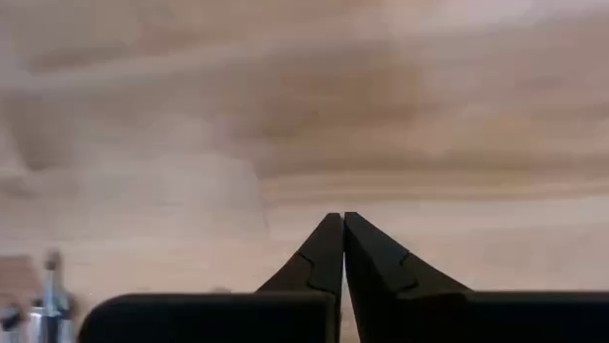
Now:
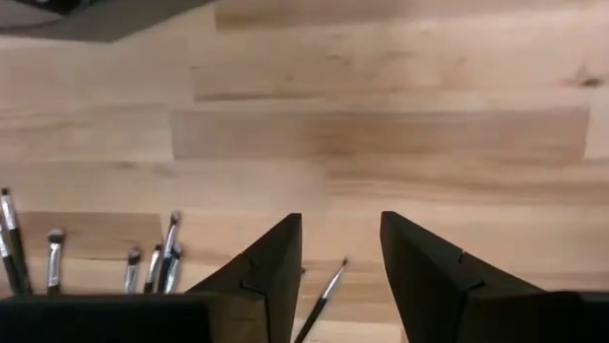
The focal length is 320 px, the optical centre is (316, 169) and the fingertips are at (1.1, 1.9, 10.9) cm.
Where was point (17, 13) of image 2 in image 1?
out of view
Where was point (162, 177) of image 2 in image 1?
[16, 201]
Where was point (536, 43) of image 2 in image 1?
out of view
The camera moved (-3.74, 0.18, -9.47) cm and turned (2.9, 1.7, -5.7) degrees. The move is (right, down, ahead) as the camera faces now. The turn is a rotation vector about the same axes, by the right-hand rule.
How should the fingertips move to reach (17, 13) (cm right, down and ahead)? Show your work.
Match in image 1: out of view, so can't triangulate
Depth ≈ 17.8 cm
Right of the camera ≈ -16.9 cm
Down from the camera ≈ -8.7 cm
Offset = (right, down, depth) − fingertips = (-16.9, -8.7, 17.8) − (1.1, 1.9, 10.9) = (-18.0, -10.6, 6.9) cm
Would closing now pinch that exact spot? no
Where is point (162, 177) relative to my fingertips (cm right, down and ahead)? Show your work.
Match in image 1: (16, 201)
Lens distortion: small
Without the rotation = (16, 201) rotated by (-2.9, -1.7, 5.7) degrees = (-6, 187)
Disparity in x = -6 − 162 = -168 px
Pixels from centre = -6 − 316 = -322 px
Depth = (focal length × move right − pixels from centre × move ahead) / disparity = (320 × (-3.74) − (-322) × (-9.47)) / (-168) = (-1196.8 − 3049.34) / (-168) = -4246.14 / (-168) = 25.3 cm
Right of the camera = (x − centre x) × depth / focal length = (162 − 316) × 25.3 / 320 = -12.2 cm
Down from the camera = (y − centre y) × depth / focal length = (177 − 169) × 25.3 / 320 = 0.6 cm
Offset = (right, down, depth) − fingertips = (-12.2, 0.6, 25.3) − (1.1, 1.9, 10.9) = (-13.3, -1.3, 14.4) cm
Would closing now pinch that exact spot? no
